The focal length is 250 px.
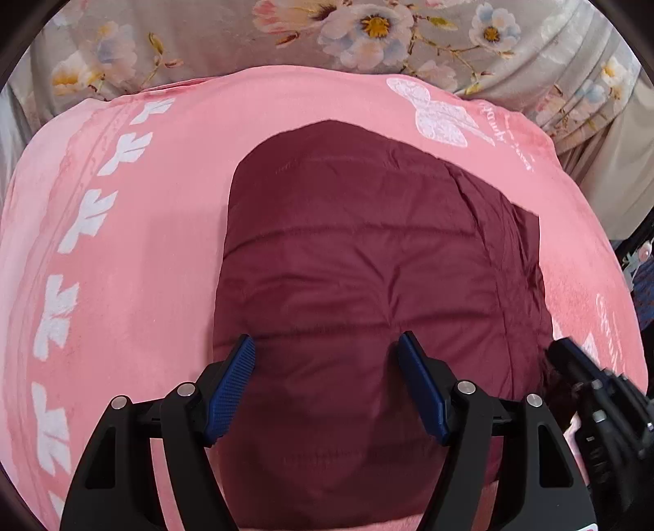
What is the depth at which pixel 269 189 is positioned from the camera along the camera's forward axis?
0.159 metres

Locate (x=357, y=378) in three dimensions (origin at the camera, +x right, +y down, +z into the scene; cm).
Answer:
(1.2, 4.4, 10.0)

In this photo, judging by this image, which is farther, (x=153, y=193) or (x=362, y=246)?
(x=153, y=193)

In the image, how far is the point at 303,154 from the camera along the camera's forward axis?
0.164 m

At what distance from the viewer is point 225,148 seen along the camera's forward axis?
12.26 inches

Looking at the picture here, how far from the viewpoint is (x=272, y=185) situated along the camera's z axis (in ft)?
0.524

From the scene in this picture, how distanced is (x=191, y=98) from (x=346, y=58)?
35.8 cm

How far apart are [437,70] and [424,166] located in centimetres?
56.2

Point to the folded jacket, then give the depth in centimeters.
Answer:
(360, 266), 12.5 centimeters

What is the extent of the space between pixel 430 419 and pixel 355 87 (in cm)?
55.6

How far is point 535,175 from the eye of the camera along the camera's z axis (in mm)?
387

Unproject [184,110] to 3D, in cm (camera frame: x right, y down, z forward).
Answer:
(-27.5, -31.6, 35.2)

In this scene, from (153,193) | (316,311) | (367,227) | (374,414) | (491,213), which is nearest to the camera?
(374,414)

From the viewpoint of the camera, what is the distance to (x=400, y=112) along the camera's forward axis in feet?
1.289

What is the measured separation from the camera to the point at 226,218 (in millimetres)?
249

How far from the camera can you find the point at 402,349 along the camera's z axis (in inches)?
4.06

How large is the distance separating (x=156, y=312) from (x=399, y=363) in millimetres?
206

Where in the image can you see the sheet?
(229, 36)

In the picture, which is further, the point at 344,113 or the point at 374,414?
the point at 344,113

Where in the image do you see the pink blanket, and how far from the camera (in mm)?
(135,261), 213 mm
